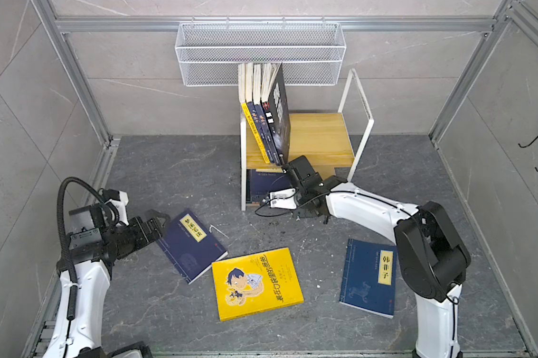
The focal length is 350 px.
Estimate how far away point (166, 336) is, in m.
0.817
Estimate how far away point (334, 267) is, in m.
0.922
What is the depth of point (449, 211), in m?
1.048
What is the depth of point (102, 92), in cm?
112.9
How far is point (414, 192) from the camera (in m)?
1.090
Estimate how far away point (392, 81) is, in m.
1.104
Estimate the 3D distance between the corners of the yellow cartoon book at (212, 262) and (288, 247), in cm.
20.7
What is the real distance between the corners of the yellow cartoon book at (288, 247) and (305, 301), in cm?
14.2
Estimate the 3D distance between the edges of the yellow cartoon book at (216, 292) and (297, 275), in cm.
21.4
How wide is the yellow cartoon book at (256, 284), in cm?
14.5
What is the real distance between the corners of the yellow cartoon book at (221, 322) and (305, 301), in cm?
21.1
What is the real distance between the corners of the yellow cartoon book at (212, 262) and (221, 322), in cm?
14.8
